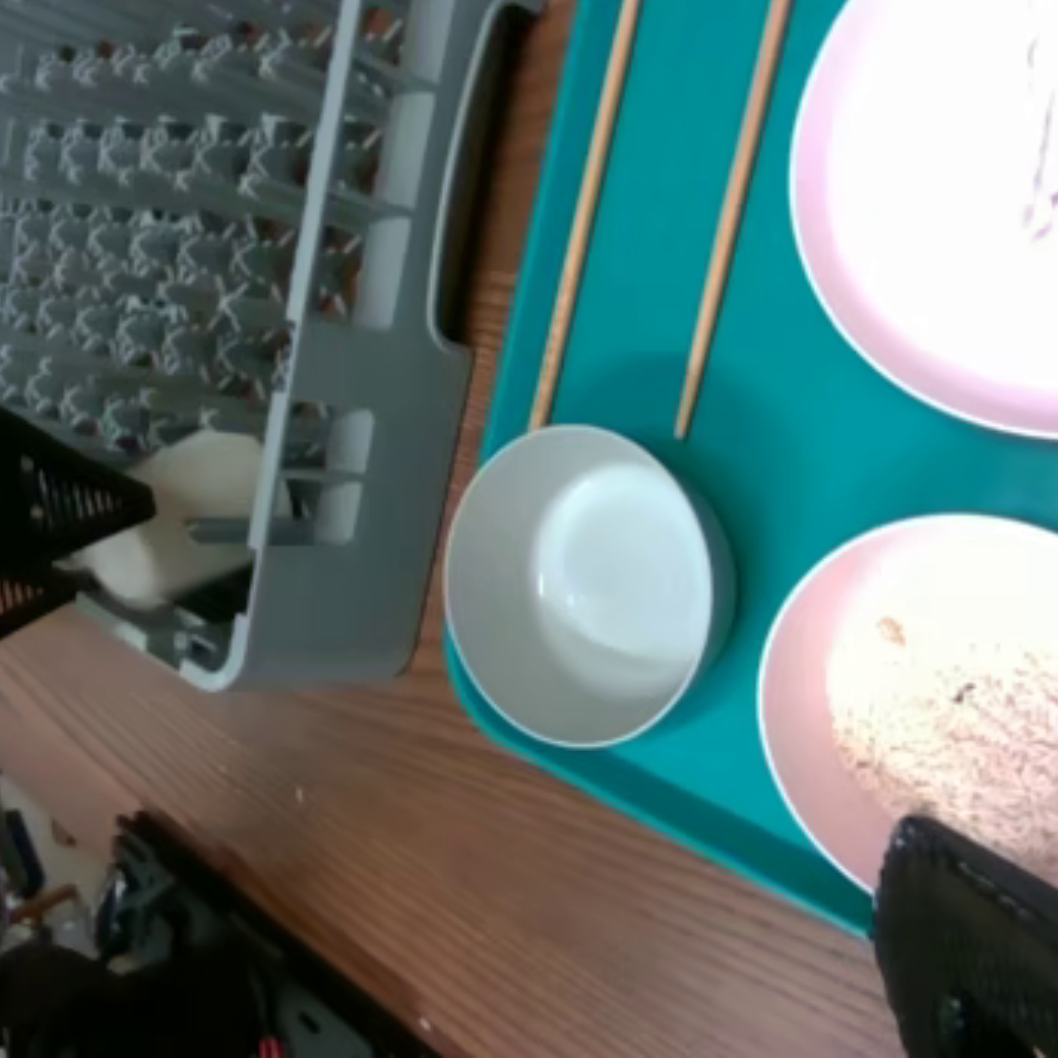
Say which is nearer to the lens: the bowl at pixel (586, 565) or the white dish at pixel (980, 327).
The white dish.
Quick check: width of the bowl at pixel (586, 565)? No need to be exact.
~12 cm.
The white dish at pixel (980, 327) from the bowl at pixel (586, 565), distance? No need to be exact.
~17 cm.
